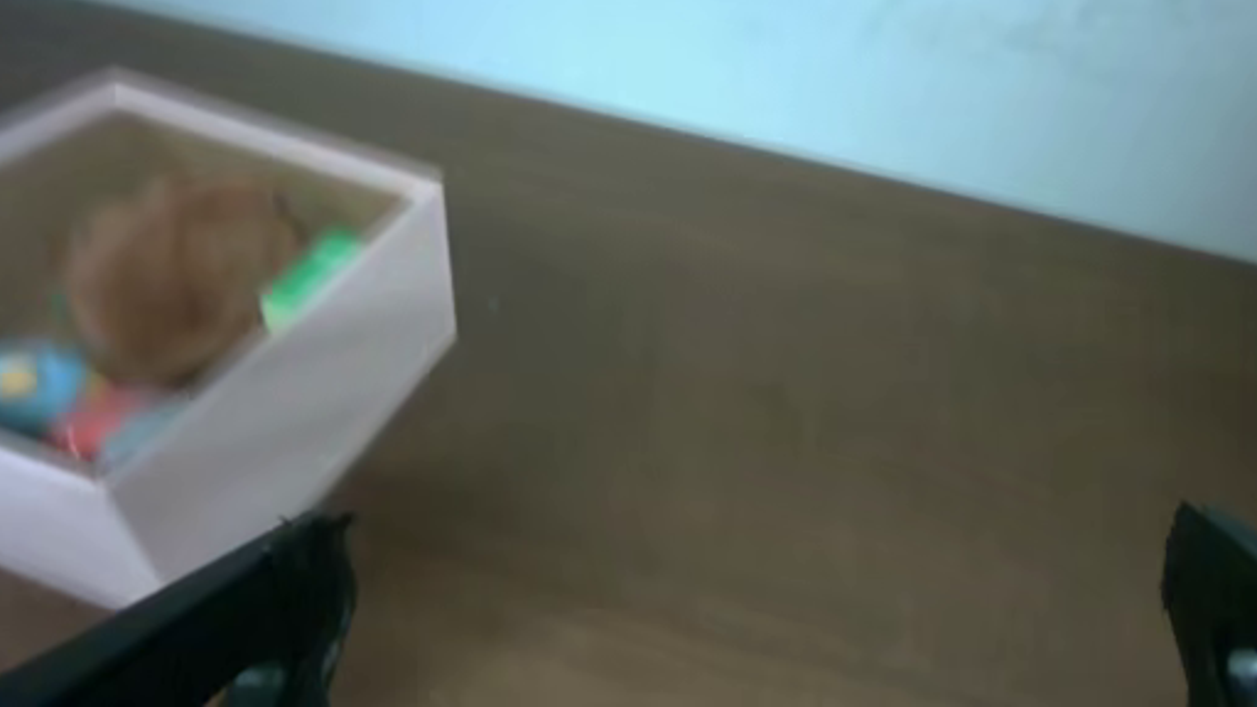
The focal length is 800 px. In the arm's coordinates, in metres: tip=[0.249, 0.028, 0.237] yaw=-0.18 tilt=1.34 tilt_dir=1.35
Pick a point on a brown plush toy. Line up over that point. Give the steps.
Brown plush toy: pixel (180, 254)
Where the gripper would land: below the picture
Offset right in the picture ~ -0.223 m
Offset up in the picture ~ 0.221 m
Picture right, in the arm's axes = (cos(yaw), sin(yaw)) = (cos(-0.18), sin(-0.18)) = (0.984, -0.179)
Picture up, in the arm's axes = (-sin(yaw), cos(yaw)) = (0.179, 0.984)
Move = offset right * picture right + offset up * picture up = -0.223 * (0.984, -0.179) + 0.221 * (0.179, 0.984) = (-0.180, 0.257) m
New position = tip + move = (0.249, 0.028) + (-0.180, 0.257) = (0.069, 0.285) m
Distance to move = sqrt((-0.180)**2 + 0.257**2) = 0.314 m
Lined up already (within 0.02 m)? 0.314 >= 0.02, so no
